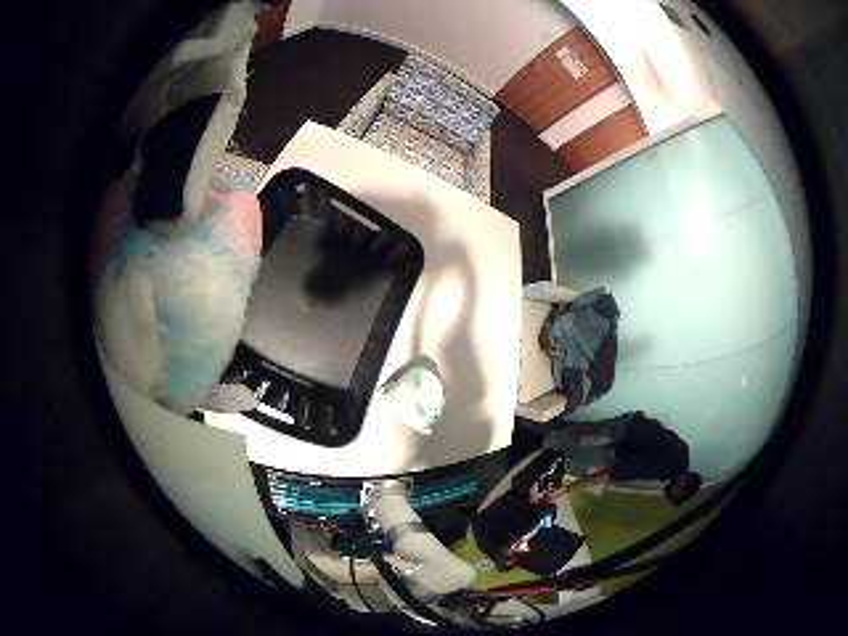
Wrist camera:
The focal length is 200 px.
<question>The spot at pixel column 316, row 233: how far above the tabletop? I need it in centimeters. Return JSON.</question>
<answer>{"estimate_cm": 0.0}</answer>
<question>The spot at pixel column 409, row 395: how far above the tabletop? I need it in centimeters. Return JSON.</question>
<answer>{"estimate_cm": 6.9}</answer>
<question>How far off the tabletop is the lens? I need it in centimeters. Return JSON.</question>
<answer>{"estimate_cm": 42.1}</answer>
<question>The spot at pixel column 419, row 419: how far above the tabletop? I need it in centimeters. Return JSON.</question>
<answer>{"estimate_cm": 7.6}</answer>
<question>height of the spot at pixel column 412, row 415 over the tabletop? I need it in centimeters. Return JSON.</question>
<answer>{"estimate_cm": 7.2}</answer>
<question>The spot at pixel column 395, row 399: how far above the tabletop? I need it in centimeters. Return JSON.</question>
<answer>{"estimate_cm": 6.1}</answer>
